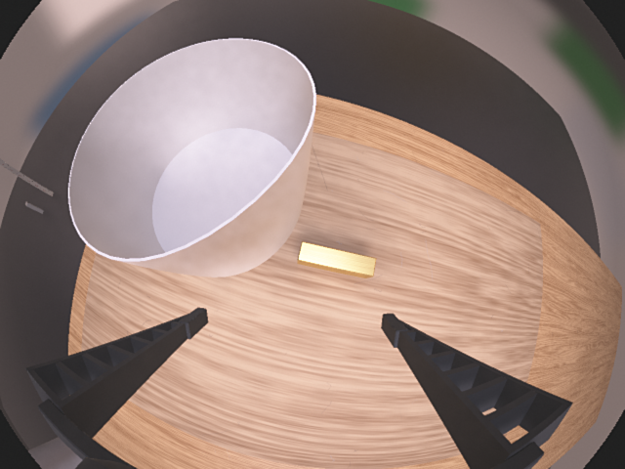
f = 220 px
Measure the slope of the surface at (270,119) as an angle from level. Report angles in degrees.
88

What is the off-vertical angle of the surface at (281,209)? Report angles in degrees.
1

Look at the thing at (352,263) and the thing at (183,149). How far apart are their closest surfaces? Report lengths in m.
0.012

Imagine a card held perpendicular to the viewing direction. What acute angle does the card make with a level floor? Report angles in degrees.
15

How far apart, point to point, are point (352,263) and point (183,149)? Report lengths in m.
0.201

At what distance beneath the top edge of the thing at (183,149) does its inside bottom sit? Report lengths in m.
0.102

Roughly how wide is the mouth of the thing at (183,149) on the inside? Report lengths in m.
0.153

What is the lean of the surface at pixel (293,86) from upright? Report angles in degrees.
0

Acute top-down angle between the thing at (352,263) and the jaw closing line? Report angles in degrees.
12

